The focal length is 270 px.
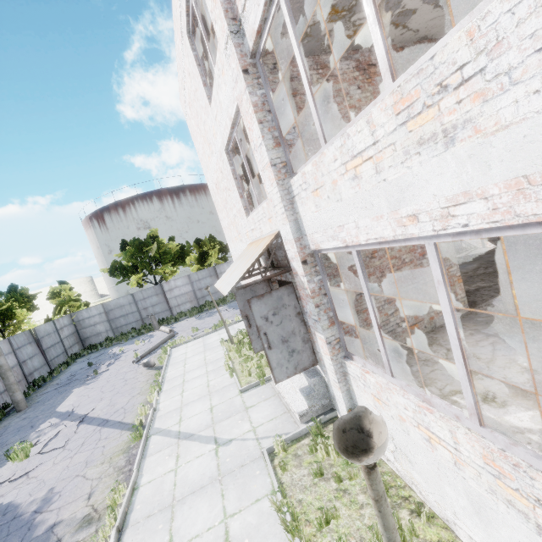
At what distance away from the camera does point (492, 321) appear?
20.3 feet

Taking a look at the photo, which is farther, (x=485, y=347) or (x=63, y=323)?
(x=63, y=323)

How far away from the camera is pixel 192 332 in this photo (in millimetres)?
18922

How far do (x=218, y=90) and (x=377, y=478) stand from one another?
8.26 meters

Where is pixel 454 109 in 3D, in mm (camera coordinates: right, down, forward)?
(1306, -1149, 1930)

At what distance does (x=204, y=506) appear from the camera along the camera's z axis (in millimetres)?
5266

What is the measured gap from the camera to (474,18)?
5.42ft

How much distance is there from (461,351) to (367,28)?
20.5ft

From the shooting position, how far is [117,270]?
29.0 meters

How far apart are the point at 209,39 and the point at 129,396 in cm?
1394

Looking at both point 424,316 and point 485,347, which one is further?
point 424,316

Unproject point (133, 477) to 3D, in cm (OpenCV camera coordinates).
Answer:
(-330, 494, 650)

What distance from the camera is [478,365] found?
16.1ft

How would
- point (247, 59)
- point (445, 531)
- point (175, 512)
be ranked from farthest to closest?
point (175, 512), point (247, 59), point (445, 531)

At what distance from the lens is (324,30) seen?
200 inches

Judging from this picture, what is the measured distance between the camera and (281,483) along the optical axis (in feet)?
17.2

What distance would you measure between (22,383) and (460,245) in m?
27.0

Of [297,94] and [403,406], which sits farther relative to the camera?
[297,94]

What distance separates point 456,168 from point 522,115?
1.60 ft

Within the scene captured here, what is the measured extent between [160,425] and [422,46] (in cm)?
1270

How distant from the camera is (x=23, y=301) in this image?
24109mm

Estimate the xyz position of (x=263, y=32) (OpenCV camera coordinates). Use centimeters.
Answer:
(-11, -370, 421)

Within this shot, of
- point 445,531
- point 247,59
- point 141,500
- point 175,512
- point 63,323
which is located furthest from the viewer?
point 63,323
